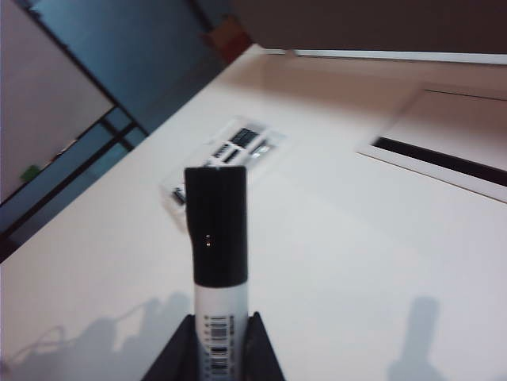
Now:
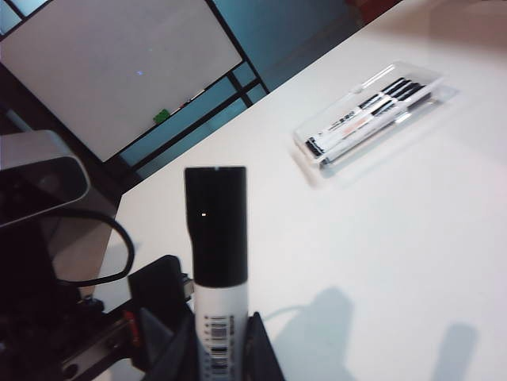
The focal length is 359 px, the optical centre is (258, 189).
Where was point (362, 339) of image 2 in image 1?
hidden
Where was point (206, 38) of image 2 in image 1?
[70, 88]
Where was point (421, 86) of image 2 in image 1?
[258, 134]
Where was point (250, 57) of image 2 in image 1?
[122, 102]
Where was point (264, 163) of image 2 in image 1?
[138, 216]
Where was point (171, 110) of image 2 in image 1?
[41, 165]
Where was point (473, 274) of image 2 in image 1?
[299, 285]
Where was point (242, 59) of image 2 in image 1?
[113, 105]
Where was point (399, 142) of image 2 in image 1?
hidden
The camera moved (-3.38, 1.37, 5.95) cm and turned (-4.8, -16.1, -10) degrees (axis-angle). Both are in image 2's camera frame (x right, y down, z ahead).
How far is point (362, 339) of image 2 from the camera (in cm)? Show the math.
Match in image 1: hidden, so can't triangulate
Depth ≈ 25.2 cm
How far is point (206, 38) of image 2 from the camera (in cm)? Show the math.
Match in image 1: (70, 88)
Lens distortion: small
With the camera's turn undone = (70, 88) rotated by (4.8, 16.1, 10) degrees = (202, 45)
Parallax in y = 45 − 38 = 7 px, too small to triangulate
Depth ≈ 222.8 cm
